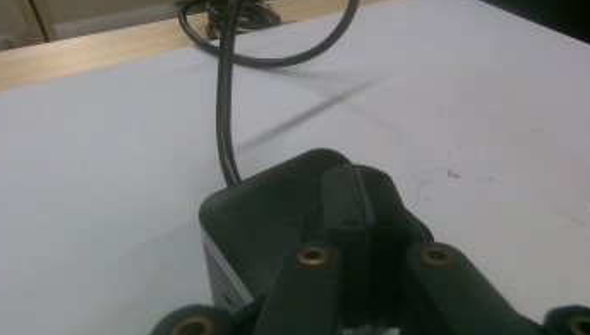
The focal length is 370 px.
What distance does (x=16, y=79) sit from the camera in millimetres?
300

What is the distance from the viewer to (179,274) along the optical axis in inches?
6.56

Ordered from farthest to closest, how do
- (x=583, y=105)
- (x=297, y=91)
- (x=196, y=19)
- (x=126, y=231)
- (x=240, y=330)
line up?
(x=196, y=19), (x=583, y=105), (x=297, y=91), (x=126, y=231), (x=240, y=330)

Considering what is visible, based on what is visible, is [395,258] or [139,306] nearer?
[395,258]

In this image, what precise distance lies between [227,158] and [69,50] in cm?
24.8

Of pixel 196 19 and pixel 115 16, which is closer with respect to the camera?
pixel 196 19

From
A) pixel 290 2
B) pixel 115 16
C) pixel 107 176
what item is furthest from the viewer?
pixel 115 16

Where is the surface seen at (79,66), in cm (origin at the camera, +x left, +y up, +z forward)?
(17.8, 8.4, 32.0)

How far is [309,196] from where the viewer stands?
0.12 metres

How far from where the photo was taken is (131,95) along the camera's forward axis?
0.26 m

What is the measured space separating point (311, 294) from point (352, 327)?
0.079ft

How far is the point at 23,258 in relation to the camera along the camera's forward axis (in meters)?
0.17

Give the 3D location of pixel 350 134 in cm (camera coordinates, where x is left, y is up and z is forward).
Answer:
(-3.7, 2.2, 24.7)

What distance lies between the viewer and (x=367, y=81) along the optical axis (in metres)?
0.30

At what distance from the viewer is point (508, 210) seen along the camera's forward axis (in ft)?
0.68

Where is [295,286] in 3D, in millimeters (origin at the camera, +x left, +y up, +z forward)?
(0, -21, 65)

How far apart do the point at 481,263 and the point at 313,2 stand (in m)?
0.37

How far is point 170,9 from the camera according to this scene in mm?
1429

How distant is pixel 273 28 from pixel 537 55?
0.27 meters

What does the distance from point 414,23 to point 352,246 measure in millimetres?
375

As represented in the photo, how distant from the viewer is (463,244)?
0.615 feet

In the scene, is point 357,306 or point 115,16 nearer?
point 357,306

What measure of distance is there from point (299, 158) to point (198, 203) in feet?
0.26
